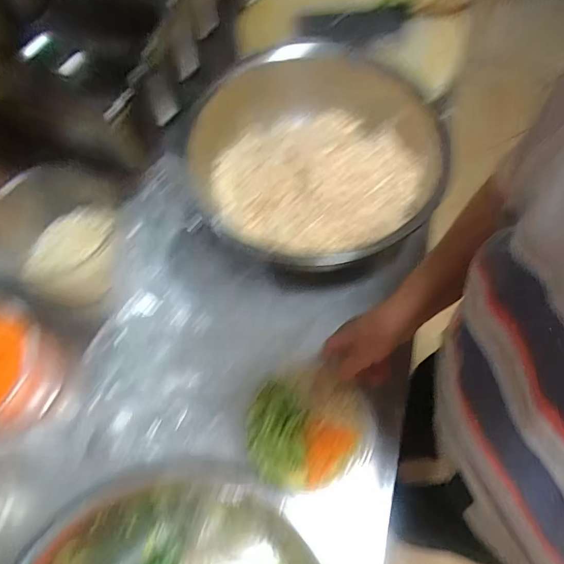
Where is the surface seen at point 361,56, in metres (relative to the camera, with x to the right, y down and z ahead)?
(0.140, -0.380, 0.754)

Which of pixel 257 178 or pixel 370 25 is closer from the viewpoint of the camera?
pixel 257 178

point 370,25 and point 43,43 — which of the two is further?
point 370,25

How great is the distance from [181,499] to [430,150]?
620 millimetres

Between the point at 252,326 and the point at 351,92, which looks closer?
the point at 252,326

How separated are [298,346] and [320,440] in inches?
5.62

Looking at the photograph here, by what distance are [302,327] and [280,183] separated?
0.22 metres

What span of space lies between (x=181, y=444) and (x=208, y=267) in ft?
0.76

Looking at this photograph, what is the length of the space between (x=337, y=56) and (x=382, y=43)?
0.12 metres

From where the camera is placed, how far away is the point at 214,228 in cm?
52.8

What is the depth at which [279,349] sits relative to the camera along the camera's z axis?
22.10 inches

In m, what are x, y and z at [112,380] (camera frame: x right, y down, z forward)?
(-0.227, 0.134, 0.545)

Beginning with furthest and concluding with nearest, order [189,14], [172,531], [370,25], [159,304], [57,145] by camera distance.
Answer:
[189,14]
[370,25]
[57,145]
[159,304]
[172,531]

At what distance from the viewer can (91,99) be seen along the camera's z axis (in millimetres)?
658

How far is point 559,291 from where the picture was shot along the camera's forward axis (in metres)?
0.23

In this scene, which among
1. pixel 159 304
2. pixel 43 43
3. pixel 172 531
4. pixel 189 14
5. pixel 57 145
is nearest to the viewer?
pixel 172 531

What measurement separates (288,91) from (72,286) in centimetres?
48.0

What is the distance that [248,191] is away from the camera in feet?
2.13

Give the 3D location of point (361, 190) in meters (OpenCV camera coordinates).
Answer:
(0.116, -0.127, 0.600)

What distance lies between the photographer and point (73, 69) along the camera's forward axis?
624mm

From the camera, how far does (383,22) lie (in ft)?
2.61

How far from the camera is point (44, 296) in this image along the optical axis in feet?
1.90

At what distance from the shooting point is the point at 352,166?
606mm
